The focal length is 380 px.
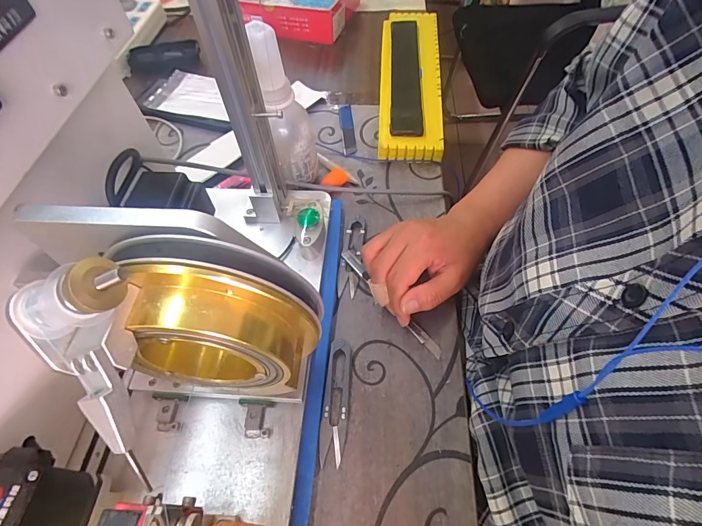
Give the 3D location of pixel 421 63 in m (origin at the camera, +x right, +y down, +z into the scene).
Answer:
(0.102, -0.288, 0.553)

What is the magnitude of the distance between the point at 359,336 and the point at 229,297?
0.668 feet

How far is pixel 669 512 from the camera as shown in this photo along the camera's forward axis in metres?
0.142

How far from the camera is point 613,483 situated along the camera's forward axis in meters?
0.165

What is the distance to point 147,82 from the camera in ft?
1.961

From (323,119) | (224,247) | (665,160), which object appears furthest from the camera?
(323,119)

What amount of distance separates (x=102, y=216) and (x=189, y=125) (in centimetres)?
41.5

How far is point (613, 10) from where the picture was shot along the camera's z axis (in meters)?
0.727

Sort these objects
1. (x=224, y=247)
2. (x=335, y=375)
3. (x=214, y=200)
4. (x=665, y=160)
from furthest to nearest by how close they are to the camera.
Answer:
1. (x=214, y=200)
2. (x=335, y=375)
3. (x=665, y=160)
4. (x=224, y=247)

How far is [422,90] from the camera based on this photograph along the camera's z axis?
0.523 meters

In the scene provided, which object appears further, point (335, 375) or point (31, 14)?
point (335, 375)

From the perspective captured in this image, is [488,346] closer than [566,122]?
Yes

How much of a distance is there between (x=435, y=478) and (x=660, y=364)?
0.191 m

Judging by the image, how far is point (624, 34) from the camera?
0.233 metres

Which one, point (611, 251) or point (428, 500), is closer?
point (611, 251)

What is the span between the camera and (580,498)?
0.182 metres

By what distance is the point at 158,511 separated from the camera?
16.6 cm

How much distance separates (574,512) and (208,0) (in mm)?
363

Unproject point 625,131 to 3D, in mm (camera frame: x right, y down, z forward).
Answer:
(154, -74, 215)

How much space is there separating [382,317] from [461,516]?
0.560 ft

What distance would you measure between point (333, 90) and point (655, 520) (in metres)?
0.572

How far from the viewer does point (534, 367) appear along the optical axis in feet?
0.769

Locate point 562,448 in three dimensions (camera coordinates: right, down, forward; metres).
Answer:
(0.110, 0.097, 0.200)
